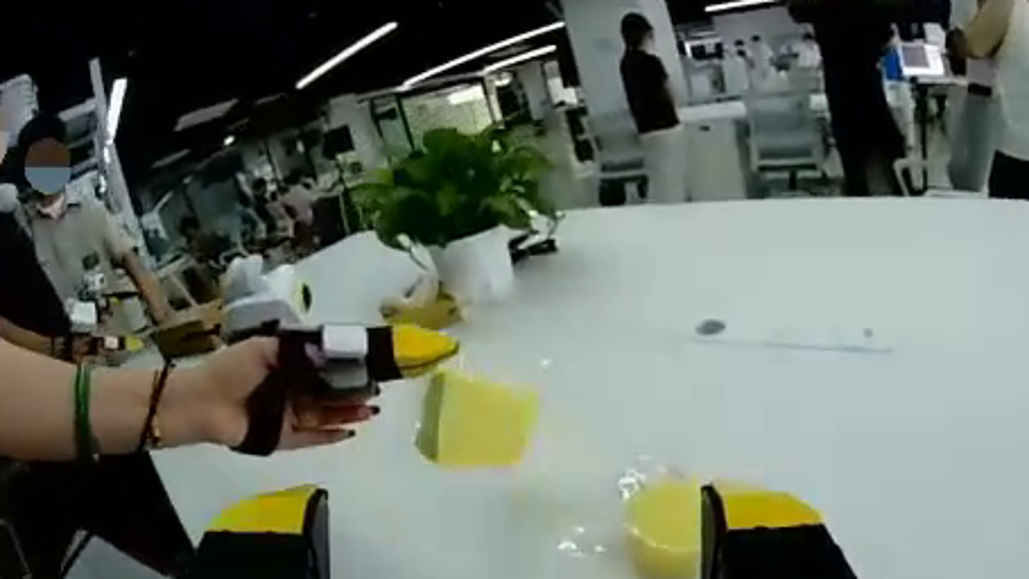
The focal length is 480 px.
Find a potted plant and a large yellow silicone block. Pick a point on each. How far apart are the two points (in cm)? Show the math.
Potted plant: pixel (453, 200), depth ~ 74.6 cm
Large yellow silicone block: pixel (478, 421), depth ~ 33.4 cm
Offset across the image ~ 24.3 cm
Depth offset = 74.6 - 33.4 = 41.2 cm
Distance = sqrt(offset across the image**2 + depth offset**2) = sqrt(24.3**2 + 41.2**2) = 47.8 cm
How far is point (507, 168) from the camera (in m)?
0.827
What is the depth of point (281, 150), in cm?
528.1
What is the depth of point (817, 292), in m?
0.584
